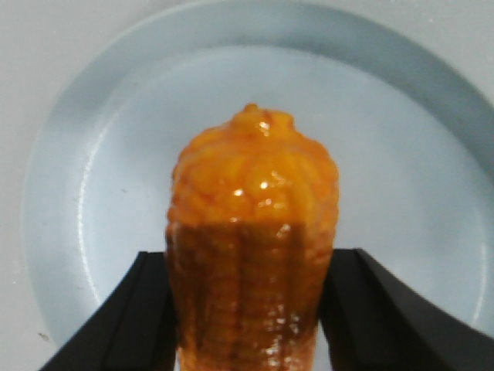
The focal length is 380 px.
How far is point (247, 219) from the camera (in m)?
0.082
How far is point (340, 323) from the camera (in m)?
0.088
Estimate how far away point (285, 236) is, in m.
0.084
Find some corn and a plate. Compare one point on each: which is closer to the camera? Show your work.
Corn: at (254, 233), depth ≈ 8.2 cm
Plate: at (401, 154), depth ≈ 12.6 cm
Depths: 8.2 < 12.6
Closer to the camera: corn
